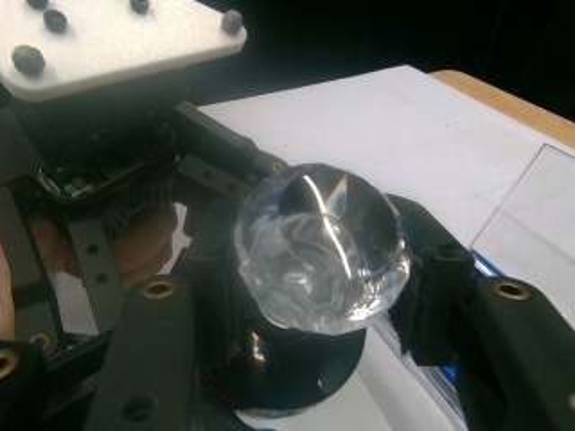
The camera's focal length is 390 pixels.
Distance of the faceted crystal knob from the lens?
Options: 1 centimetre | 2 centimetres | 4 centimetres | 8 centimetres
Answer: 8 centimetres
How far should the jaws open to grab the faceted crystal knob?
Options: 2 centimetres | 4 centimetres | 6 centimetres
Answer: 4 centimetres
